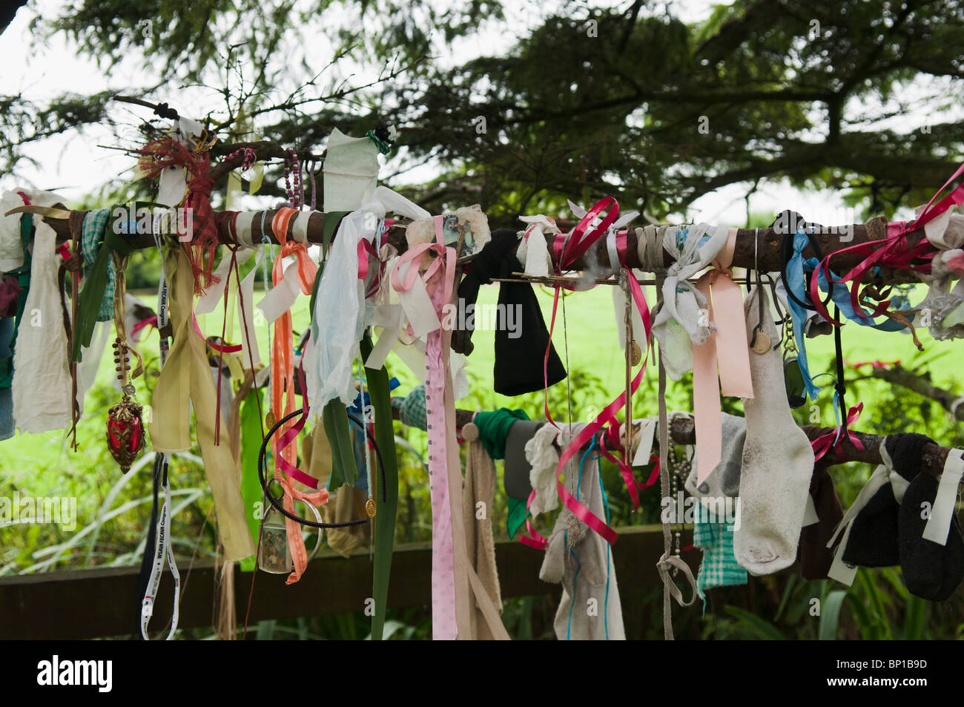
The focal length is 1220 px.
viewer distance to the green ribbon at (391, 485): 143 centimetres.
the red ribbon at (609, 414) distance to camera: 148 centimetres.
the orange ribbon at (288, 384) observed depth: 152 centimetres.
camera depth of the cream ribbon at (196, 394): 150 centimetres.
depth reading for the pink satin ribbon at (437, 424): 139 centimetres.
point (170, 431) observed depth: 148 centimetres.
